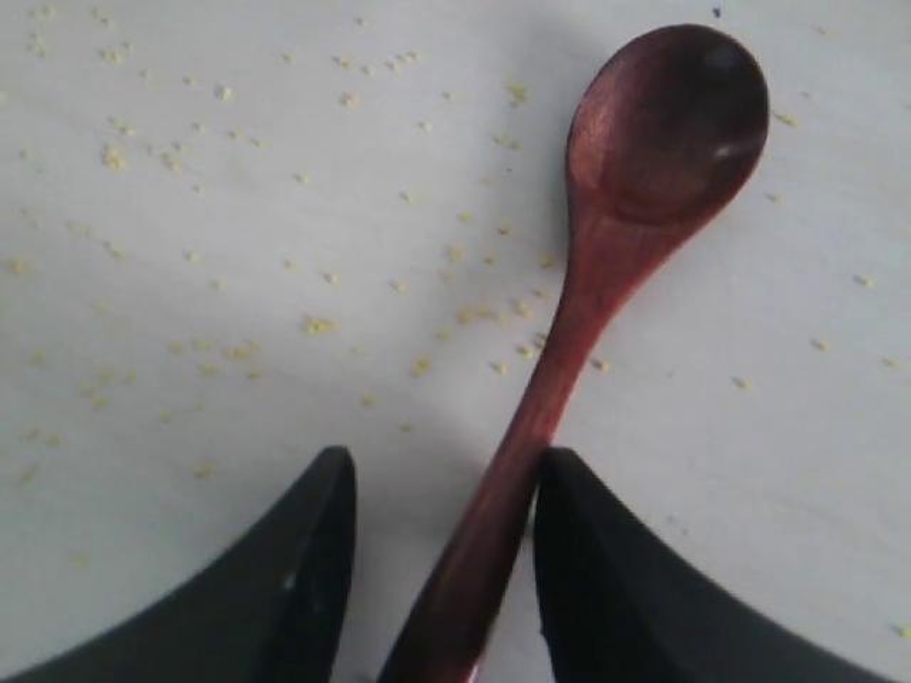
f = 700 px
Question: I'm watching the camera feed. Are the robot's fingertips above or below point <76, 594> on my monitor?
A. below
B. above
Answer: B. above

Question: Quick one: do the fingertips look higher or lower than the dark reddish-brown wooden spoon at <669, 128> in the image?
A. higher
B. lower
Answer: B. lower

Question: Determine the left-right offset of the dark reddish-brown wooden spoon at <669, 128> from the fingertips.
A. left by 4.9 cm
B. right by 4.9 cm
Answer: B. right by 4.9 cm

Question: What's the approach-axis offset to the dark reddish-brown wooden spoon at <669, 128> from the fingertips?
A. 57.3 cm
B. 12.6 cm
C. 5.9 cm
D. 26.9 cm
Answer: C. 5.9 cm

